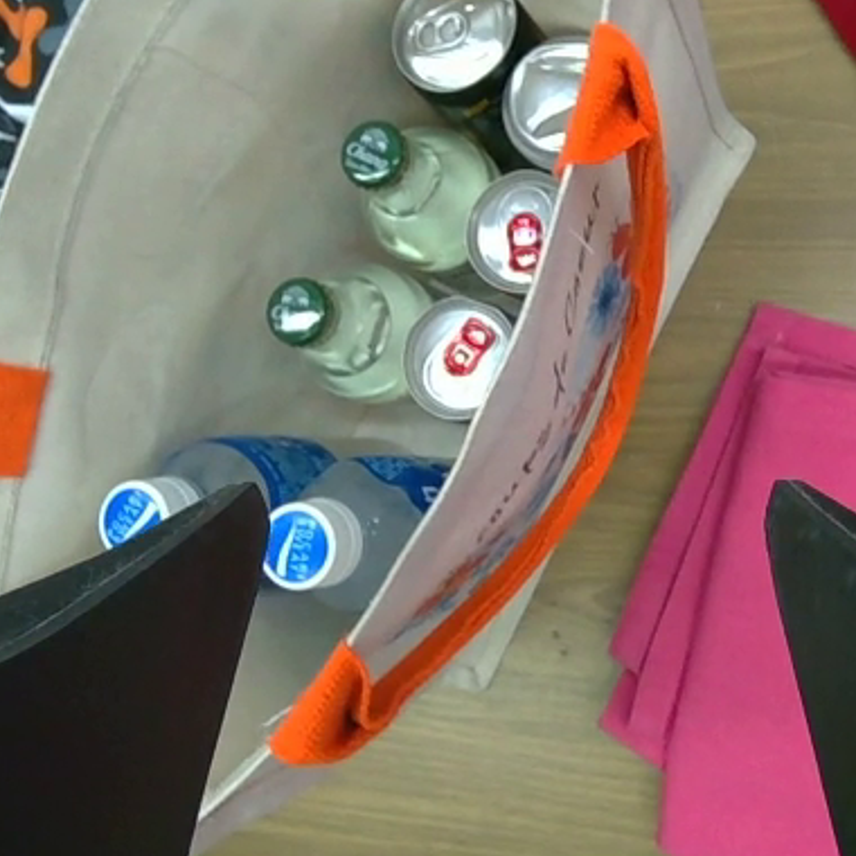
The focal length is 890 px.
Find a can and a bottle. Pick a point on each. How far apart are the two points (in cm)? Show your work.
Can: at (458, 345), depth ≈ 37.2 cm
Bottle: at (348, 323), depth ≈ 36.7 cm
Gap in the image plane ≈ 4.6 cm
Depth gap = 37.2 - 36.7 = 0.5 cm
Straight-line distance = √(gap in the image plane² + depth gap²) = √(4.6² + 0.5²) = 4.6 cm
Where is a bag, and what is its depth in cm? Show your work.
Location: (176, 183)
Edges: (19, 159), (620, 431)
Size in the image = √((620 - 19)² + (431 - 159)²) = 660 px
Real size ≈ 23.6 cm
Distance from the camera = focal length × real size / size in the image = 890 × 23.6 / 660 = 31.8 cm
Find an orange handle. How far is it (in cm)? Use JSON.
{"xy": [348, 706], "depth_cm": 25.2}
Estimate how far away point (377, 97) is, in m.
0.408
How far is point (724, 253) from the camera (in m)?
0.480
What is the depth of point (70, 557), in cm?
33.9
